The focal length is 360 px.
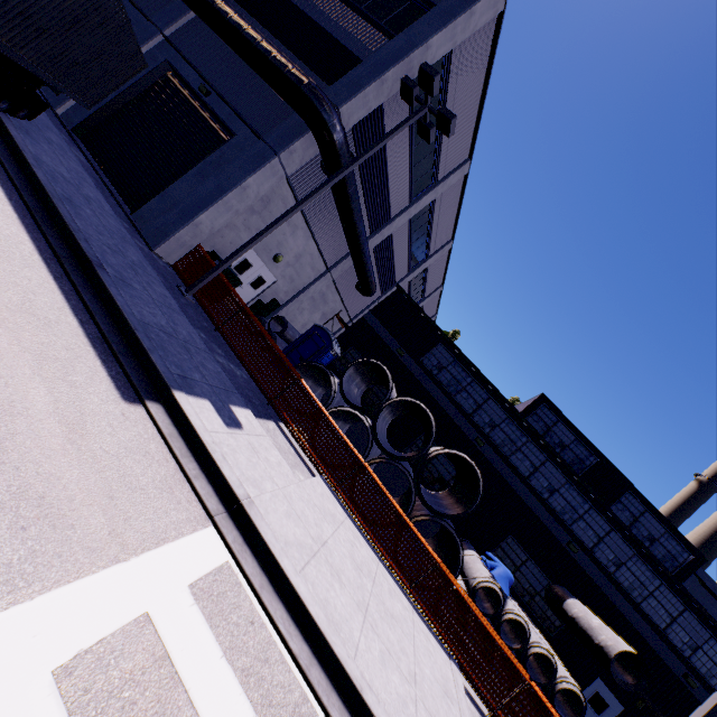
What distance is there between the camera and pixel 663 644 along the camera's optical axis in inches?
590

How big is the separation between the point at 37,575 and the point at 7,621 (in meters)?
0.34

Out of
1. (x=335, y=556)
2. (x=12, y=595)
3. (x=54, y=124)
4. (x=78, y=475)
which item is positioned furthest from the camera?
(x=54, y=124)

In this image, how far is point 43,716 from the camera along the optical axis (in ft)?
6.62

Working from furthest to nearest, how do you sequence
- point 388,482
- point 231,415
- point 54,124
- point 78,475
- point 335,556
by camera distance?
1. point 388,482
2. point 54,124
3. point 231,415
4. point 335,556
5. point 78,475

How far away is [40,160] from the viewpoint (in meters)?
7.80

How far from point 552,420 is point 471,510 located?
12.6 metres

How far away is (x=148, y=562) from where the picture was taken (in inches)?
131

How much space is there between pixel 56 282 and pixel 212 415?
119 inches

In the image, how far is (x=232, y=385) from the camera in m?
8.36

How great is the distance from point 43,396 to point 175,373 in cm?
245

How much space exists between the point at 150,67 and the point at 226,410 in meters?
14.8

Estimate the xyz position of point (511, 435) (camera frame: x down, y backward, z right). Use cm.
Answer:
(382, -1783, 760)

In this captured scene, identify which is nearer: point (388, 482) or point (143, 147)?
point (143, 147)

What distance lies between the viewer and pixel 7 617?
218 centimetres

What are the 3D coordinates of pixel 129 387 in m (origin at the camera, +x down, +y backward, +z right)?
(0.41, -5.11, -3.27)

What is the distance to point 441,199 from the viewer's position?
21719 millimetres

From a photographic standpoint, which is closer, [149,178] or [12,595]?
[12,595]

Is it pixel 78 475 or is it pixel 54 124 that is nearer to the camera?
pixel 78 475

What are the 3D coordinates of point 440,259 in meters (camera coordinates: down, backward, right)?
(-8.20, -29.66, 6.81)

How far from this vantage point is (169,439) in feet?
16.1

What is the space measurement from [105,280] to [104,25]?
20.7 ft

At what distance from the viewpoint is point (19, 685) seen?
2.02 metres
